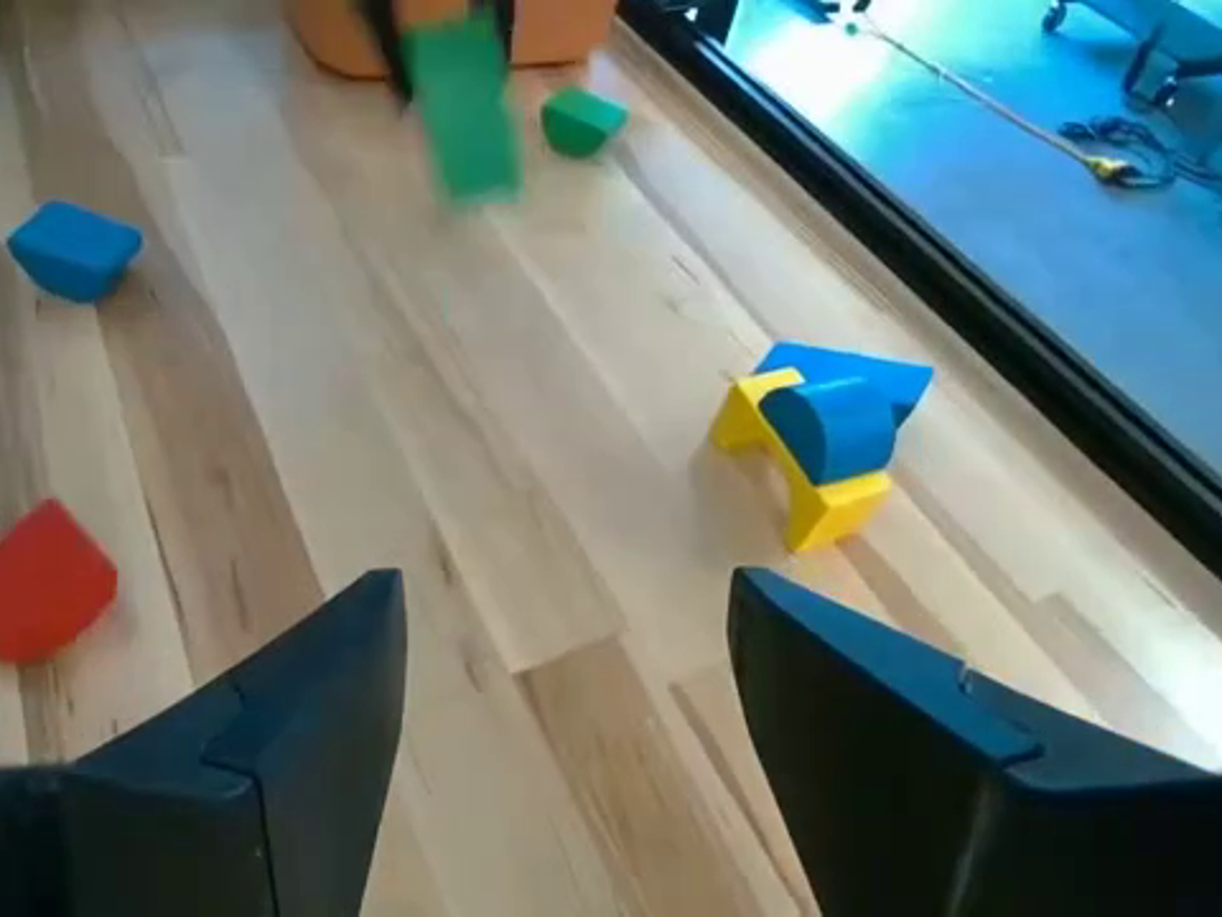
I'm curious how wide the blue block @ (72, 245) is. 42 millimeters
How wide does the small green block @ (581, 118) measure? 38 millimeters
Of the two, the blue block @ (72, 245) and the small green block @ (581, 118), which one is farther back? the small green block
